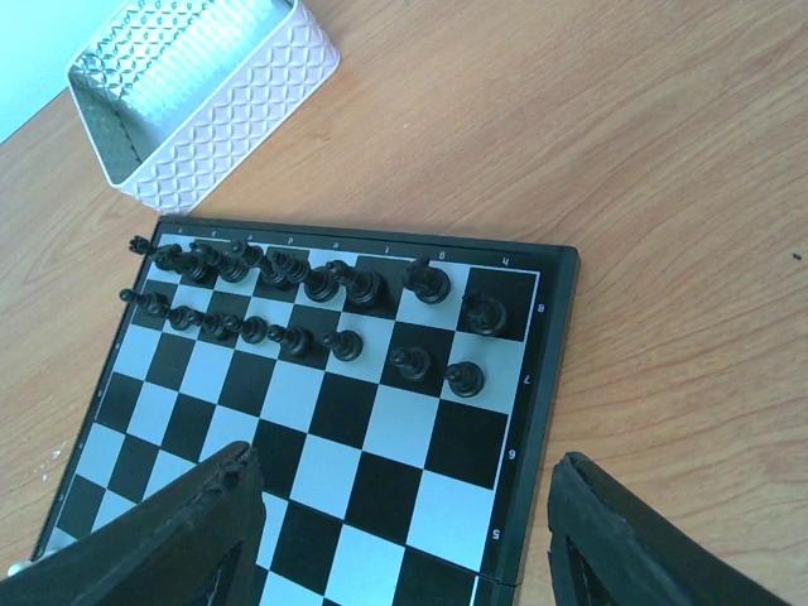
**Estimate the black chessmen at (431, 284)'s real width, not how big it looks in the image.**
16 mm

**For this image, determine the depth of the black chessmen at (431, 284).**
225 mm

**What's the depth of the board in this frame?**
218 mm

